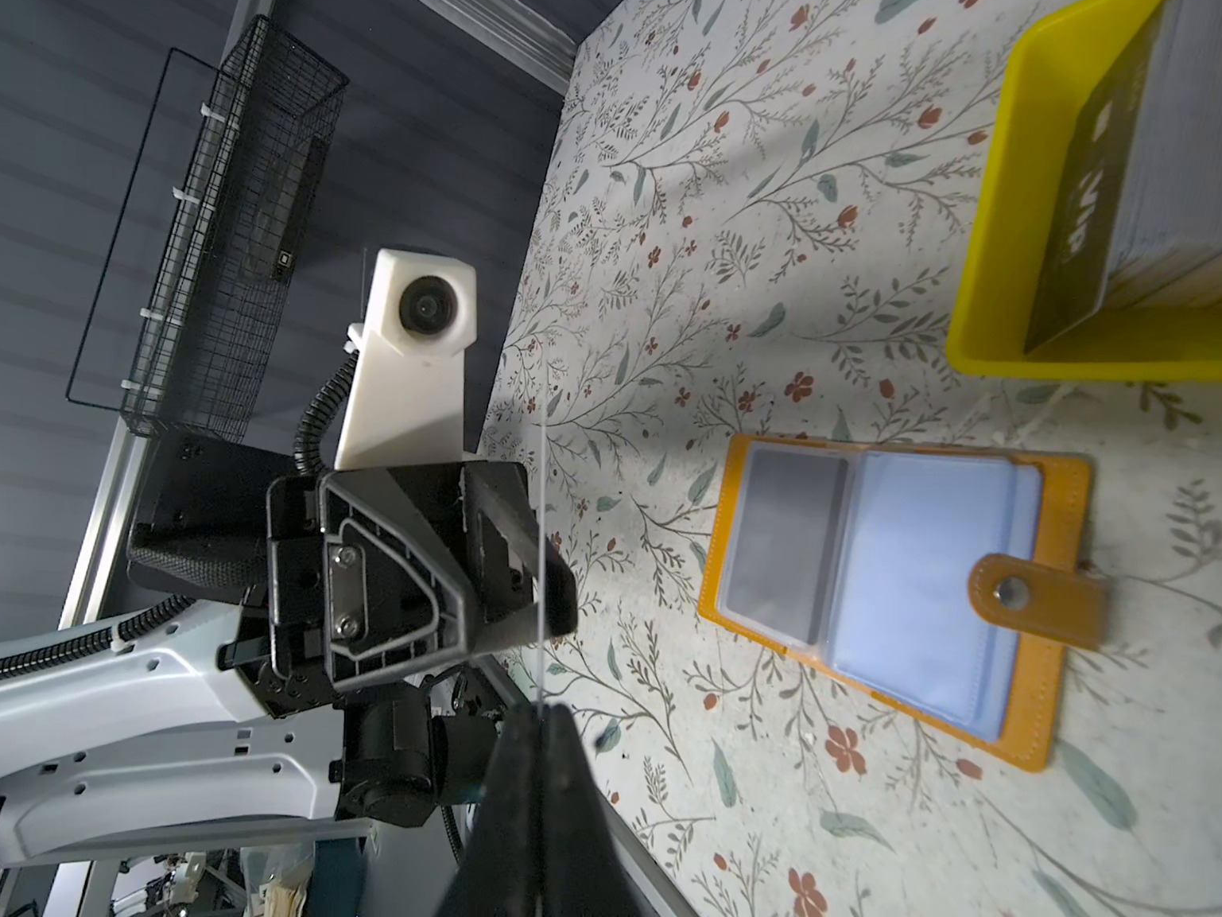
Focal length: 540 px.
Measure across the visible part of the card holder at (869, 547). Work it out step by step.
Real size ≈ 10.2 cm
Edges: (883, 701), (934, 448)
Apparent size = sqrt((934 - 883)^2 + (701 - 448)^2) = 258 px
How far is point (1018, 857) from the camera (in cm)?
18.3
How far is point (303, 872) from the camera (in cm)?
62.2
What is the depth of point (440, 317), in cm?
19.0
